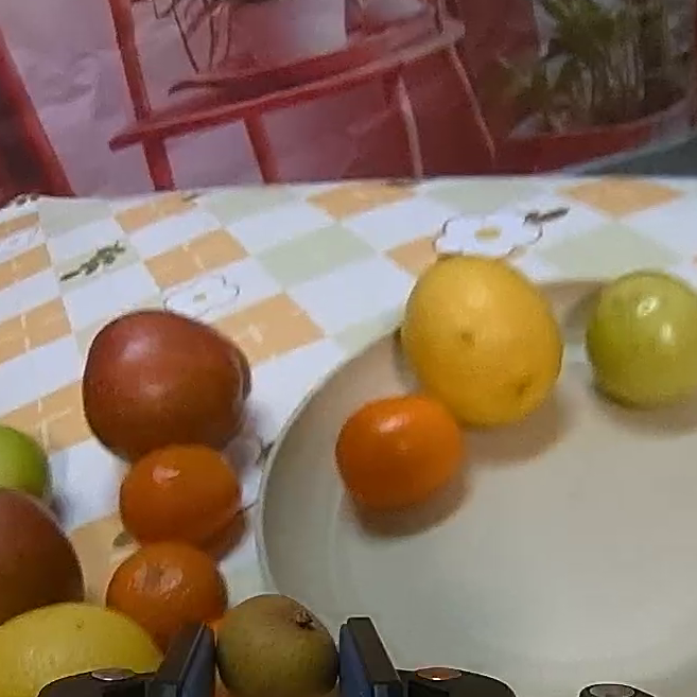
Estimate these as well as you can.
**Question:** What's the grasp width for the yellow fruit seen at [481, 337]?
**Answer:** 5.8cm

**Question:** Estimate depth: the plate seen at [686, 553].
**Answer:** 21.2cm

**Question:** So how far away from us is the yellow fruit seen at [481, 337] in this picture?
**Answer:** 24.4cm

